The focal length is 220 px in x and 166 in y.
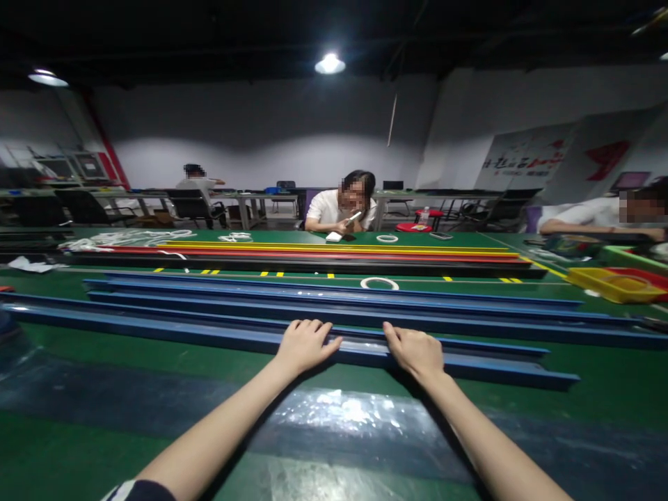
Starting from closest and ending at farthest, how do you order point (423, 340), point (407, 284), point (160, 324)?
point (423, 340), point (160, 324), point (407, 284)

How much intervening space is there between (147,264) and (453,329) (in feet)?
3.261

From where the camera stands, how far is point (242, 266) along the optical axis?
0.773m

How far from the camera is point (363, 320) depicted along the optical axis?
50.7 cm

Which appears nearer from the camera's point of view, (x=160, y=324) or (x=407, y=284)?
(x=160, y=324)

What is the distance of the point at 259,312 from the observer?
517mm

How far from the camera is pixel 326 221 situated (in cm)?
147.4

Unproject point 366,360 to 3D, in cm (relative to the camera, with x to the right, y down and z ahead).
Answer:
(5.4, 24.9, 37.9)

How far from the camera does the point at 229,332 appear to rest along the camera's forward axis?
0.420 meters

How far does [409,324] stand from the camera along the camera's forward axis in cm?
48.6

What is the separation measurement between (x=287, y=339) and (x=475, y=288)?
0.621 meters

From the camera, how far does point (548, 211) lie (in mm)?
1770

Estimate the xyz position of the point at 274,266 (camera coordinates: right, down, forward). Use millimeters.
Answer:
(-214, 79, 776)

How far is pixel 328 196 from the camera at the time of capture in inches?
55.97

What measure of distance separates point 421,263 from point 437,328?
39.1cm

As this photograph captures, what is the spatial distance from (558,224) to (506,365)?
1425mm

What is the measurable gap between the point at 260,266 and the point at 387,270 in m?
0.447

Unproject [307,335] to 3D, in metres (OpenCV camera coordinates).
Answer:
(-0.047, 0.196, 0.376)

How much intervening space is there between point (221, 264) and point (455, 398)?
0.761 meters

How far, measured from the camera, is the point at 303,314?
0.517m

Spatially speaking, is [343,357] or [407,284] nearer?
[343,357]

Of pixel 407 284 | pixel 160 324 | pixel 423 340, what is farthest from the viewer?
pixel 407 284
